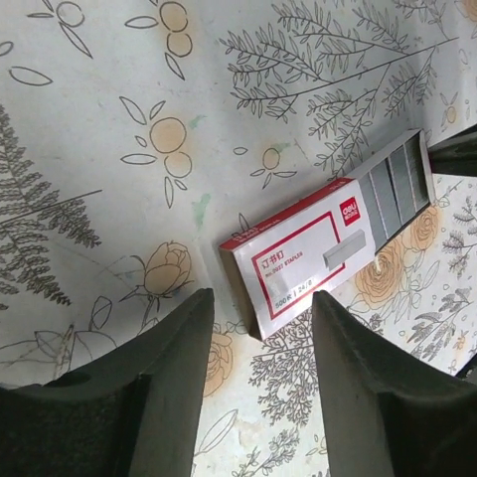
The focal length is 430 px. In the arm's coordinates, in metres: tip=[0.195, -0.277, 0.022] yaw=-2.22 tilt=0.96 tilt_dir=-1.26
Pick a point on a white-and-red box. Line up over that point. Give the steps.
White-and-red box: pixel (306, 248)
Where the gripper would land: (254, 294)
Gap right in the picture: about 0.024 m
Gap up in the picture: about 0.015 m
Picture right, in the arm's axes = (cos(yaw), sin(yaw)) = (cos(-2.22), sin(-2.22)) = (-0.605, -0.797)
Picture up, in the arm's axes = (-sin(yaw), cos(yaw)) = (0.797, -0.605)
Move = gap right * picture right + gap up * picture up = 0.024 * (-0.605, -0.797) + 0.015 * (0.797, -0.605) = (-0.003, -0.028) m
New position = tip + move = (0.195, -0.277) + (-0.003, -0.028) = (0.192, -0.305) m
Distance to move = sqrt((-0.003)^2 + (-0.028)^2) = 0.028 m
Lined up before moving (within 0.02 m)? 0.028 >= 0.02, so no
